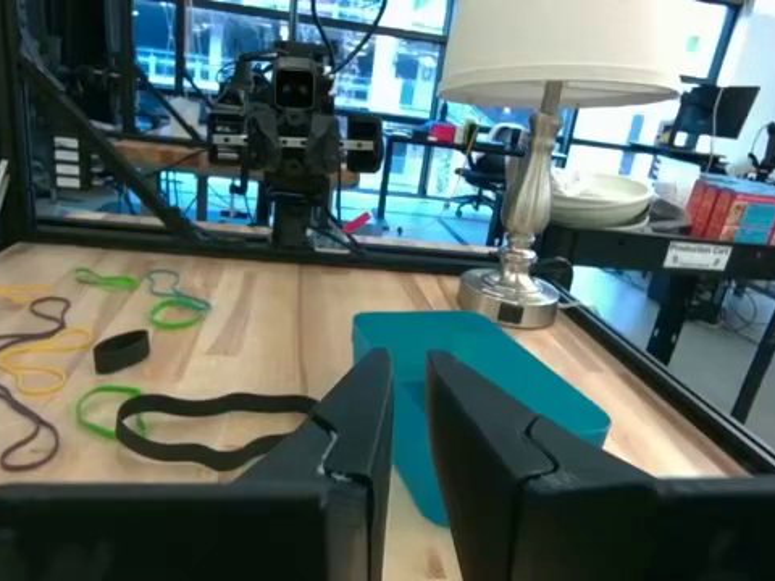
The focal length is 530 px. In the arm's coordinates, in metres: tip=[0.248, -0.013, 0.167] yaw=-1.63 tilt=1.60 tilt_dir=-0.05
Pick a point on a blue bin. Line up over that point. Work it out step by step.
Blue bin: pixel (410, 333)
Where the gripper would land: below the image
Offset right in the image ≈ 0.036 m
Offset up in the image ≈ 0.330 m
Image right, in the arm's axes = (cos(yaw), sin(yaw)) = (cos(-1.63), sin(-1.63)) = (-0.059, -0.998)
Image up, in the arm's axes = (-sin(yaw), cos(yaw)) = (0.998, -0.059)
Move = offset right * image right + offset up * image up = 0.036 * (-0.059, -0.998) + 0.330 * (0.998, -0.059) = (0.327, -0.055) m
Target = tip + move = (0.248, -0.013) + (0.327, -0.055) = (0.575, -0.068) m
Length of the move = sqrt(0.327^2 + (-0.055)^2) = 0.332 m
Lined up before the move (within 0.02 m)? 0.332 >= 0.02, so no
